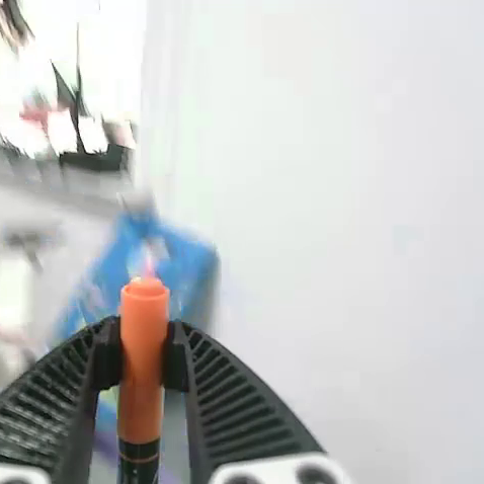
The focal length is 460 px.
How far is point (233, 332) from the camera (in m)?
0.64
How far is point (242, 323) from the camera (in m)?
0.62
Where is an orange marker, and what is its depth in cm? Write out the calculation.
Pixel: (146, 296)
Endpoints: (121, 380), (161, 381)
Size in the image = sqrt((161 - 121)**2 + (381 - 380)**2) = 40 px
Actual size ~ 1.1 cm
Distance = focal length * actual size / size in the image = 460 * 1.1 / 40 = 12.7 cm
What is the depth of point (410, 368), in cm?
47.9
